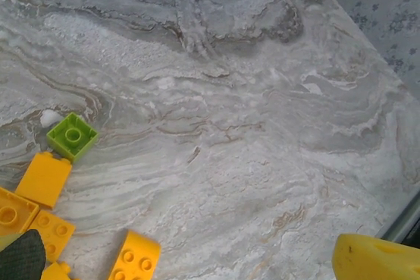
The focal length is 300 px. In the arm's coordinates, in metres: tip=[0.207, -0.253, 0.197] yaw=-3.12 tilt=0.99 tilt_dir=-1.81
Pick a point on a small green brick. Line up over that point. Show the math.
Small green brick: at (72, 135)
Where the gripper would land: (108, 277)
Error right in the picture ≈ -0.046 m
Error up in the picture ≈ 0.115 m
Picture right, in the arm's axes = (cos(yaw), sin(yaw)) = (cos(-3.12), sin(-3.12)) = (-1.000, -0.022)
Picture up, in the arm's axes = (-sin(yaw), cos(yaw)) = (0.022, -1.000)
Move = error right · picture right + error up · picture up = -0.046 · (-1.000, -0.022) + 0.115 · (0.022, -1.000) = (0.049, -0.114) m
New position = tip + move = (0.207, -0.253) + (0.049, -0.114) = (0.256, -0.367) m
Length of the move = √(0.049² + (-0.114)²) = 0.124 m
Lined up already (within 0.02 m)? 0.124 ≥ 0.02, so no
